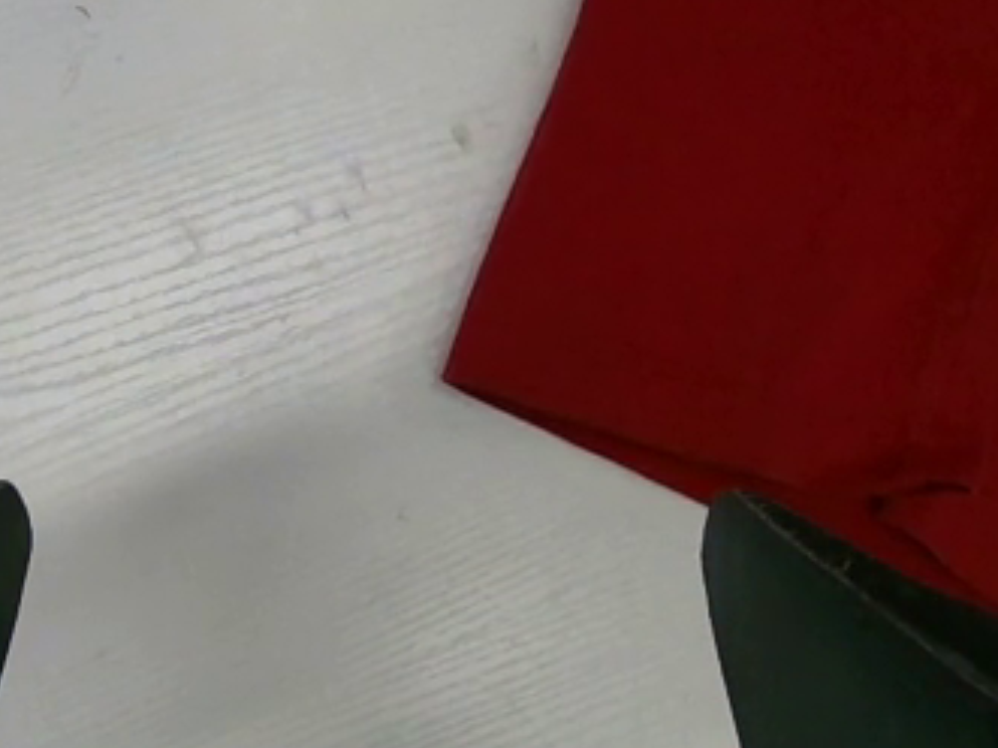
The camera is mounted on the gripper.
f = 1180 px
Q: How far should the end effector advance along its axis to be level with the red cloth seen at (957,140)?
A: 18.0 cm
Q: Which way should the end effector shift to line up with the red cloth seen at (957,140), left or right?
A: Right
